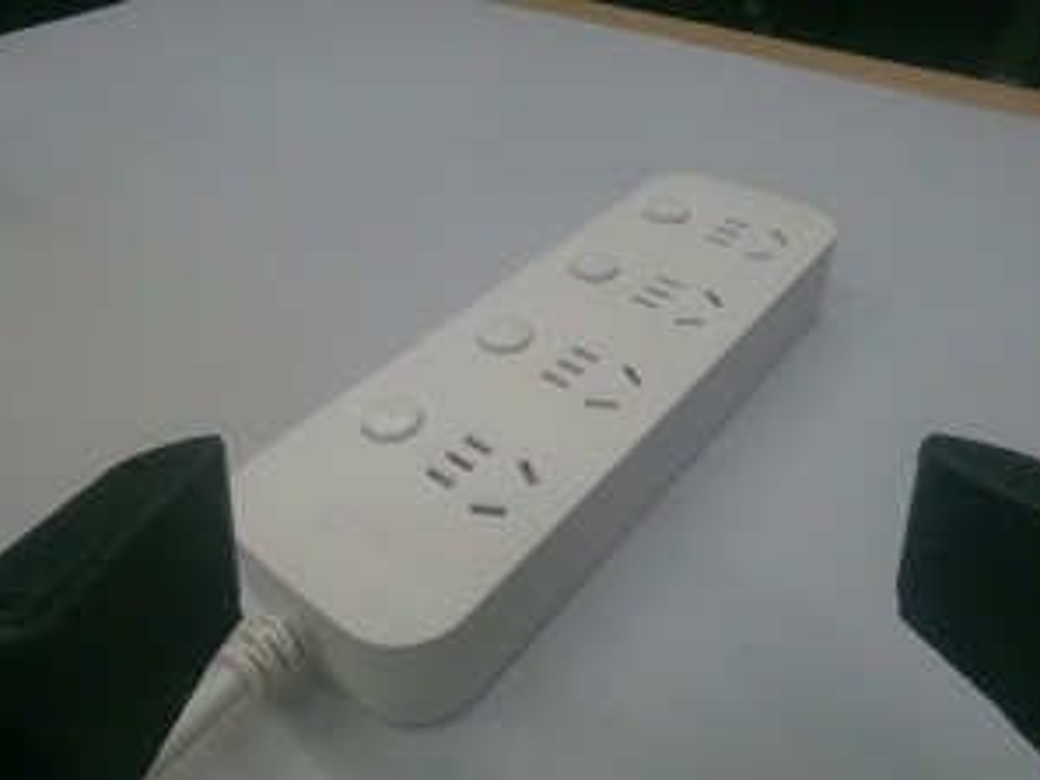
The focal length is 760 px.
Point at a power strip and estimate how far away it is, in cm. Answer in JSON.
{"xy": [551, 410], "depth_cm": 18.3}
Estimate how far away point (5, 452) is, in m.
0.226
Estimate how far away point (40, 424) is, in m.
0.234
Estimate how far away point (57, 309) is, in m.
0.281
